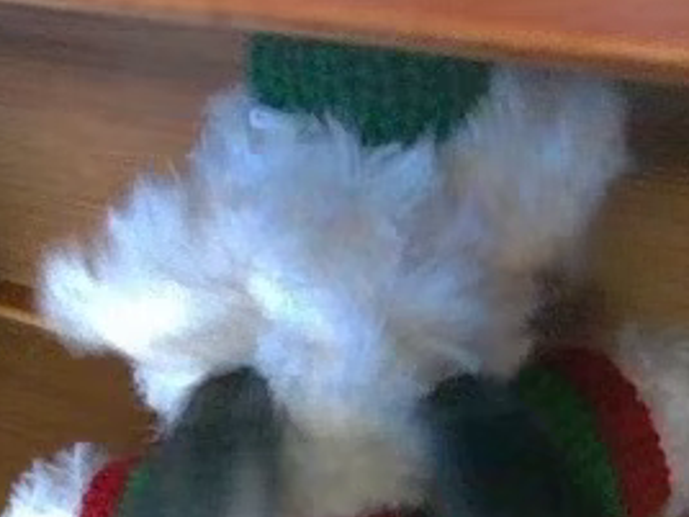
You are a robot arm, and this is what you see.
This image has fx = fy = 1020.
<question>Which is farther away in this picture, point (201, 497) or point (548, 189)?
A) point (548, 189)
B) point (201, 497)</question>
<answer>A</answer>
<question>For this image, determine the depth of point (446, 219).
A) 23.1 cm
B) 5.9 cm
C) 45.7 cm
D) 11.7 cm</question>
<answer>D</answer>
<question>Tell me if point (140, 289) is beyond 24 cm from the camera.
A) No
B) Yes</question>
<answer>A</answer>
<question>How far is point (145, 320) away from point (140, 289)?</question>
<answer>0.4 cm.</answer>
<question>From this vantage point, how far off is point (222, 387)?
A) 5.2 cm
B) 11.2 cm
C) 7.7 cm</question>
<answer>B</answer>
